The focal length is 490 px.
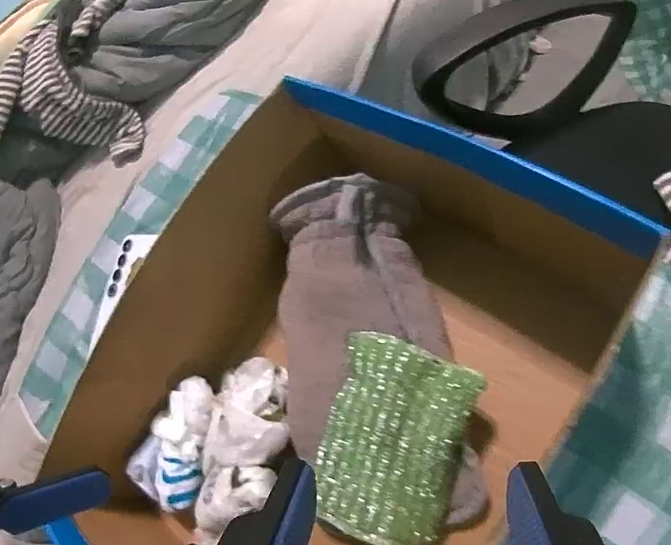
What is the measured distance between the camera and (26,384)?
0.436 metres

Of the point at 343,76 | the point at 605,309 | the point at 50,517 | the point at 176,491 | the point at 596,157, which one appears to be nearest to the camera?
the point at 50,517

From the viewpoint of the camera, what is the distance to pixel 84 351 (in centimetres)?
42.6

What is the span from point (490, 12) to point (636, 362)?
424 mm

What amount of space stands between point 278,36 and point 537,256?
2.737 feet

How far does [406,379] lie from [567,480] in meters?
0.108

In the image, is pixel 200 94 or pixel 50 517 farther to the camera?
pixel 200 94

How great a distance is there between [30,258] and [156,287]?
886mm

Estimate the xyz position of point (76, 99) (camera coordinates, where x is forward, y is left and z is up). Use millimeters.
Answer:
(895, 556, 383)

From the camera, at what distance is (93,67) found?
91.5 centimetres

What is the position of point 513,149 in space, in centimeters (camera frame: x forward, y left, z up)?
(57.5, -21.5, 16.0)

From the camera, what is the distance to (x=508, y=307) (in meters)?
0.278

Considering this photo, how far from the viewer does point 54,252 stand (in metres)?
0.986

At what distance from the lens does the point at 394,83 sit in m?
0.929

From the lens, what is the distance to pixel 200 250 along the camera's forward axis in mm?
293

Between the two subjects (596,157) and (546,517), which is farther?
(596,157)

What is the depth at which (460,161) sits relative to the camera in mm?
223

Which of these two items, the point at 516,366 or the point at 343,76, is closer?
the point at 516,366

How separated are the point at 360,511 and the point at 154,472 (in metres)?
0.151

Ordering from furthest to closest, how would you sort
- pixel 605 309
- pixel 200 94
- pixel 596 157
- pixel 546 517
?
pixel 200 94 → pixel 596 157 → pixel 605 309 → pixel 546 517

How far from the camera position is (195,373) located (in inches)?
12.95

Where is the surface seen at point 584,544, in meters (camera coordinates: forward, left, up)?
(0.073, -0.046, -0.050)

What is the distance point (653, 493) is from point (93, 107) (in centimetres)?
111.4
